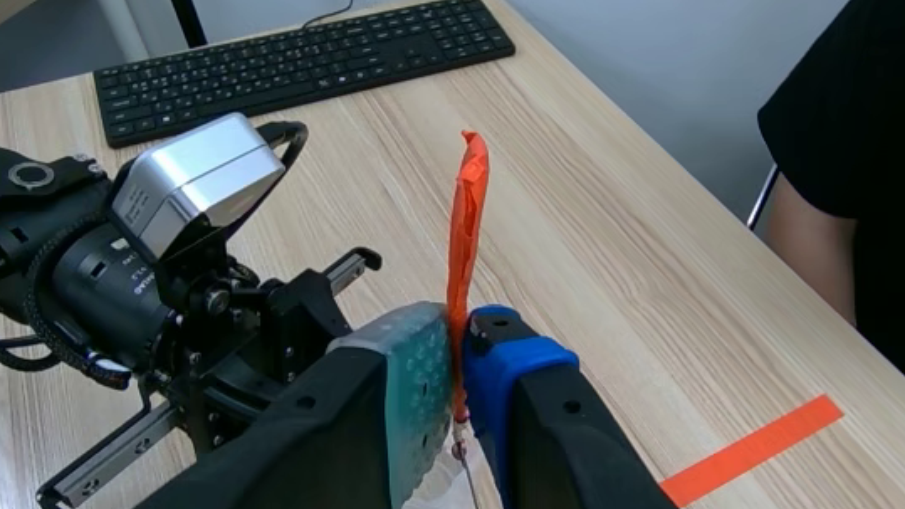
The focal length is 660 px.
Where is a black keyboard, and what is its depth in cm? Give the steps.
Location: (151, 99)
Edges: (101, 110), (497, 24)
Span in the image = √((497 − 101)² + (110 − 24)²) = 405 px
Physical span ≈ 41.6 cm
Depth = focal length × physical span ÷ span in the image = 660 × 41.6 ÷ 405 = 67.8 cm
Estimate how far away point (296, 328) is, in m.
0.265
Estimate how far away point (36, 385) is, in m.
0.454
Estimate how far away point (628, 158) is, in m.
0.625
